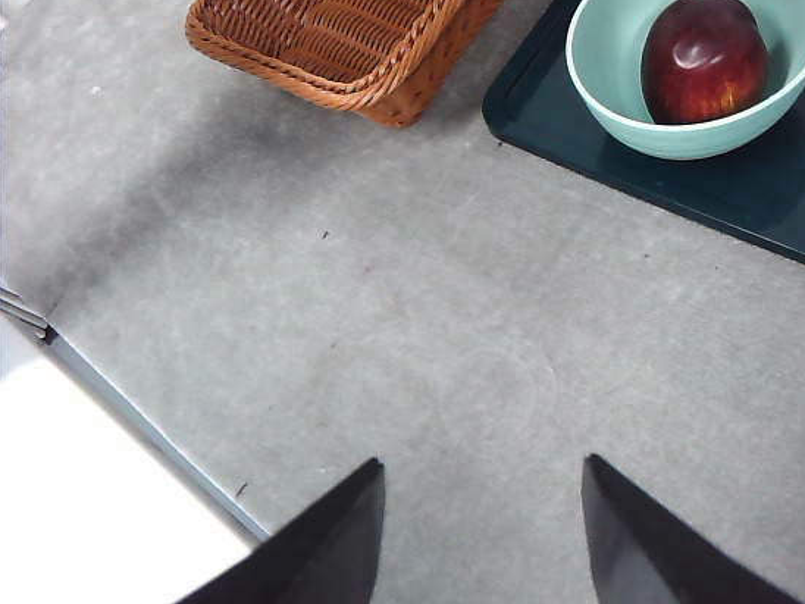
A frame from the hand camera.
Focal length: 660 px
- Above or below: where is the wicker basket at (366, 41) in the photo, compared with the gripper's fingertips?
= above
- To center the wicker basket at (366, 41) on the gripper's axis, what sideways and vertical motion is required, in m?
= 0.078 left, then 0.085 up
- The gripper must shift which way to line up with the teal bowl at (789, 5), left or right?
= right
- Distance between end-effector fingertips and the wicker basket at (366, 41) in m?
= 0.407
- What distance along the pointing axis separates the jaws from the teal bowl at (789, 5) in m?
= 0.248
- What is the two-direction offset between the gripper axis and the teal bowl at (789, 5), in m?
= 0.148 right, then 0.097 up
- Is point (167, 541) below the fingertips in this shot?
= yes
